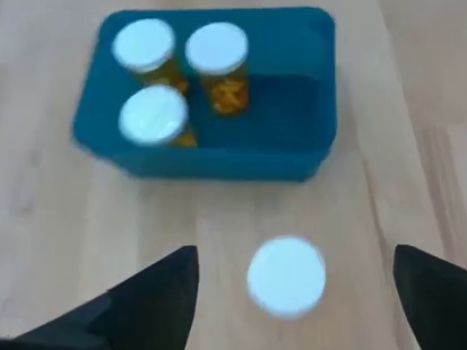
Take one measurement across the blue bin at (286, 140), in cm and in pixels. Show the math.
Physical span ≈ 18.2 cm
Edges: (83, 94), (335, 94)
Apparent span = 335 - 83 = 252 px
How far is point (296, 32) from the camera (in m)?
0.289
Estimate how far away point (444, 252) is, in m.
0.272
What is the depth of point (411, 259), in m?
0.096
